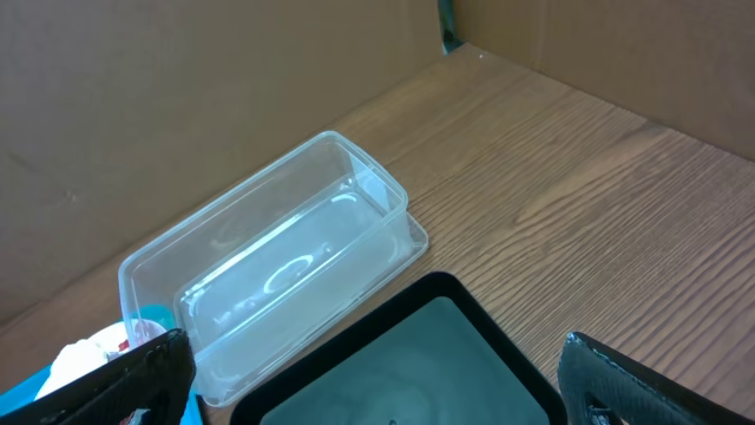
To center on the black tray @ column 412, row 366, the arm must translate right.
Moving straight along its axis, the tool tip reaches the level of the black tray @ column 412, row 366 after 22.5 centimeters.
